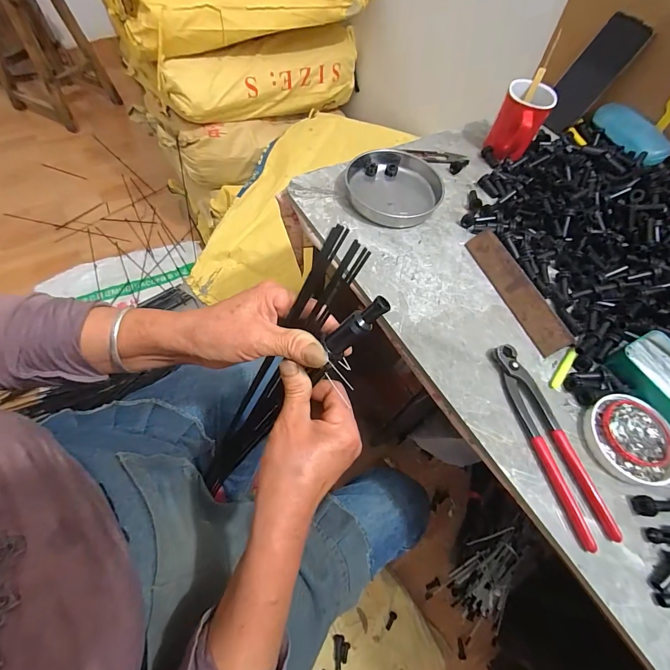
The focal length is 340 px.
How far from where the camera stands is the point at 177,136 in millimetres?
1036

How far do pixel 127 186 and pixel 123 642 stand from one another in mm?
1917

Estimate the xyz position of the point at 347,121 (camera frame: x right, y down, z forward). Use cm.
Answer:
(3.9, -63.9, 102.7)

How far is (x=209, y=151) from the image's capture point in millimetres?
1048

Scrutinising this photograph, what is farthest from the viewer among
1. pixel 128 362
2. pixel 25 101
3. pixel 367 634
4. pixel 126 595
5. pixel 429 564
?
pixel 25 101

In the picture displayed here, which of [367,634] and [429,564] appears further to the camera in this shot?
[429,564]

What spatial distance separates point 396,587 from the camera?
0.927 m

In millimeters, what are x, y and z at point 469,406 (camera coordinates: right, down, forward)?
(144, 77, 367)

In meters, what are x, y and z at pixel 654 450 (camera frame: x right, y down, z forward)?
(0.334, 0.121, 0.359)

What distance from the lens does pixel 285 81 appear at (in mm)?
1038

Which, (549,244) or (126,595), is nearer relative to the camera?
(126,595)

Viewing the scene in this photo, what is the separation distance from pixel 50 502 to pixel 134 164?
205.4 centimetres

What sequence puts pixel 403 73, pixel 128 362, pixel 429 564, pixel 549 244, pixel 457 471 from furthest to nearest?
pixel 403 73
pixel 457 471
pixel 429 564
pixel 549 244
pixel 128 362

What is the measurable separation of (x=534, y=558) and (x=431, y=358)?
1.049 m

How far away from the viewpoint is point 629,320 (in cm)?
42.3

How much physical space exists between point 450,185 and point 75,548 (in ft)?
2.028

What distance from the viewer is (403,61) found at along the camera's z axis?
1.182 metres

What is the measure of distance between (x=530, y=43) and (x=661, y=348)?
3.519 feet

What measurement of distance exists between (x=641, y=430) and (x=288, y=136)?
110.5 cm

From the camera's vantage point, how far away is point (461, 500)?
106.7 centimetres

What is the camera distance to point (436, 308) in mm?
426

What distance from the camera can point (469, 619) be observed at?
2.962ft

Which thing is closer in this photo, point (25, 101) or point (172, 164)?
point (172, 164)
